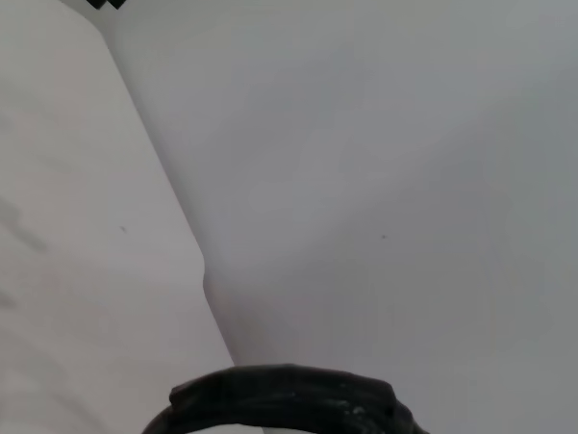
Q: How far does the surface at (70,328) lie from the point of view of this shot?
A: ~375 millimetres.
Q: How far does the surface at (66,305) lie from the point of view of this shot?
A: ~388 millimetres.
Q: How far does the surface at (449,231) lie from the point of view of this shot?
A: ~451 millimetres.
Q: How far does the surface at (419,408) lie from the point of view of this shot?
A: ~431 millimetres.
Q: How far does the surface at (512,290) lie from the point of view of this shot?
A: ~414 millimetres.
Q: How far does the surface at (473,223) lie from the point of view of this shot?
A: ~442 millimetres.
